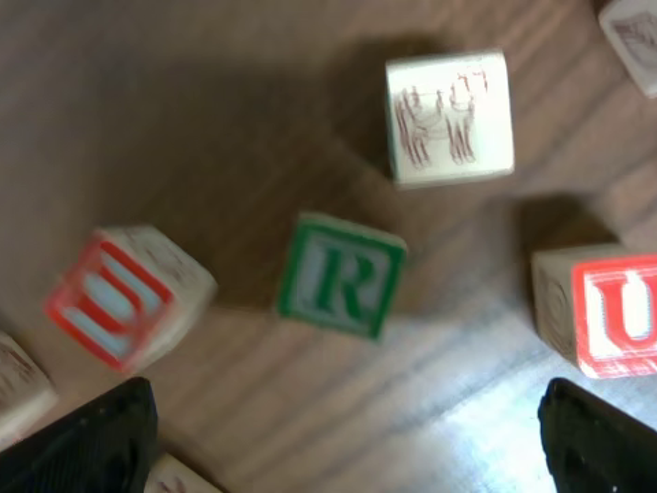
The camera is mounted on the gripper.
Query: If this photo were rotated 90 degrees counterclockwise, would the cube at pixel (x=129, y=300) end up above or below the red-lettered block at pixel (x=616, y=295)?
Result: Below
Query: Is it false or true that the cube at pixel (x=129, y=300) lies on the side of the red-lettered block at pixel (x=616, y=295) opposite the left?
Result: False
